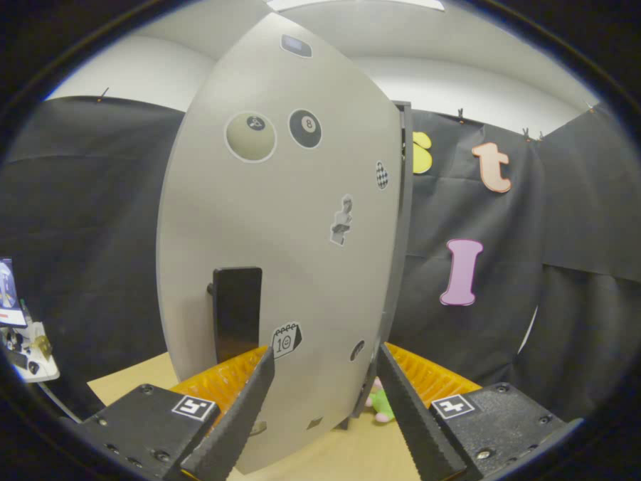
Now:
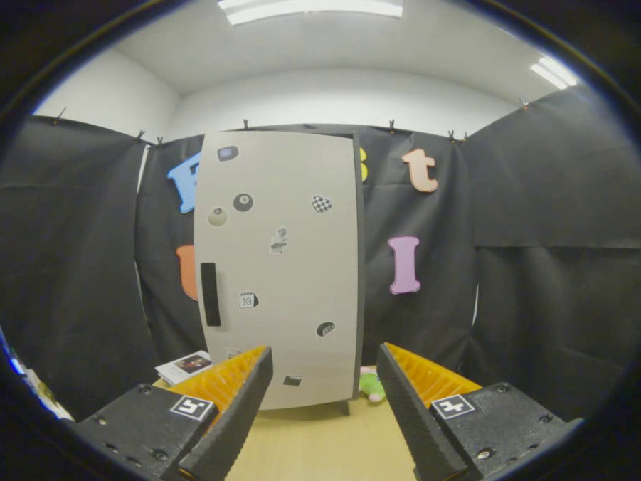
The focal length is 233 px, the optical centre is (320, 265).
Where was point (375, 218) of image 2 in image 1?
[436, 214]
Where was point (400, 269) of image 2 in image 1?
[455, 277]
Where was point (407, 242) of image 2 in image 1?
[469, 247]
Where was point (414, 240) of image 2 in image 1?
[477, 246]
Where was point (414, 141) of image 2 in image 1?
[485, 134]
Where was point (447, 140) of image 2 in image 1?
[522, 138]
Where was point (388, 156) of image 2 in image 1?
[456, 146]
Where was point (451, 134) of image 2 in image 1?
[526, 131]
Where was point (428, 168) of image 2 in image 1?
[501, 165]
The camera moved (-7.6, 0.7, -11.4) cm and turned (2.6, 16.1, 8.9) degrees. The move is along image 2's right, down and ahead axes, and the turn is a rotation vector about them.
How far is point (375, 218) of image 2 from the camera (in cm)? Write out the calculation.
Same point in image 1: (436, 214)
Lens distortion: too large to triangulate
Estimated depth ≈ 108.0 cm
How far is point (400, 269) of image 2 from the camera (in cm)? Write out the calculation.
Same point in image 1: (455, 277)
Lens distortion: too large to triangulate
Estimated depth ≈ 109.2 cm
